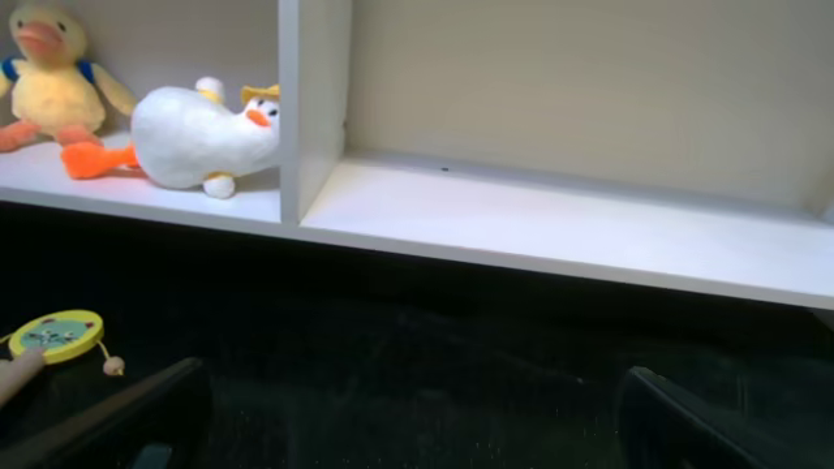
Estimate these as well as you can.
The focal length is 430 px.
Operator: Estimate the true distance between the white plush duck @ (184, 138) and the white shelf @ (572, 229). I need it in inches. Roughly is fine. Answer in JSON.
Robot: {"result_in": 12}
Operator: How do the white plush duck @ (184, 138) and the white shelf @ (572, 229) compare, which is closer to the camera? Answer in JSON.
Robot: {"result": "white plush duck"}
